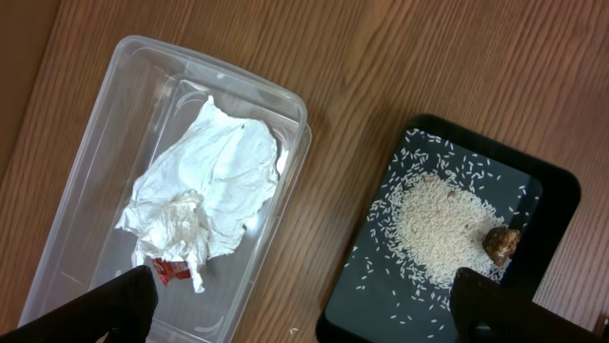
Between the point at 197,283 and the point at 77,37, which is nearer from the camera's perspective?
the point at 197,283

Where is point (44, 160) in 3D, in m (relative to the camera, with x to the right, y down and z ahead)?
(-0.339, -0.013, 0.403)

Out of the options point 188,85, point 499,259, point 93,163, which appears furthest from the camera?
point 188,85

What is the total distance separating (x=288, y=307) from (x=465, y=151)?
0.276 meters

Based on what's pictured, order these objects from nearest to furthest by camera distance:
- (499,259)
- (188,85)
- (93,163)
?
(93,163)
(499,259)
(188,85)

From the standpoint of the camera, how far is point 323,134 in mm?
367

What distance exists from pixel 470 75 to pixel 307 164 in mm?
212

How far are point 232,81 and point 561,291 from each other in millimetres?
427

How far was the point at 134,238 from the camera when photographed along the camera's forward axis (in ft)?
1.267

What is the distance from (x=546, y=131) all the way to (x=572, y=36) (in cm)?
10.7

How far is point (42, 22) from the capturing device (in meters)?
0.390

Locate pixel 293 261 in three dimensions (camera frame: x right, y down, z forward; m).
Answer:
(-0.010, 0.110, 0.373)

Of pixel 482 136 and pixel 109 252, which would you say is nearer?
pixel 482 136

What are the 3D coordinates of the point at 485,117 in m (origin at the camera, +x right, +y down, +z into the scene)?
(0.210, -0.060, 0.350)

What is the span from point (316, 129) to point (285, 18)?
0.452ft

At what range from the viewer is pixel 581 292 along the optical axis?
0.343 meters

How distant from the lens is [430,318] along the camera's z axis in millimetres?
354

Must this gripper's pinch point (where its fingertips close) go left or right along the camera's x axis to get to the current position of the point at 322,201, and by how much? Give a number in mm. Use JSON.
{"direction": "right", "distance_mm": 24}

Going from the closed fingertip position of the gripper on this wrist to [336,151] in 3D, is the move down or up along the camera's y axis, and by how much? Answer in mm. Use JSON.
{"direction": "up", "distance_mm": 56}

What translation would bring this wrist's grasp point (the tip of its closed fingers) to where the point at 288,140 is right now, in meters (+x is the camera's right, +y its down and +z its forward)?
(-0.015, -0.069, 0.264)

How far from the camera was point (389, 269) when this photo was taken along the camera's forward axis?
1.174 ft

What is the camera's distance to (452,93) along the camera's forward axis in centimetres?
35.3

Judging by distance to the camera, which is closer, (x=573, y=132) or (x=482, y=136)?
(x=482, y=136)

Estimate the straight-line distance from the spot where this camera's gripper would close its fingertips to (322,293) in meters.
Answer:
0.299

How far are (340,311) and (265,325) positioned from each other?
94 mm

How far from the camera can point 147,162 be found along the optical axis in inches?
15.06

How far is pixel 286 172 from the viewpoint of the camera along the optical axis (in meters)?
0.351
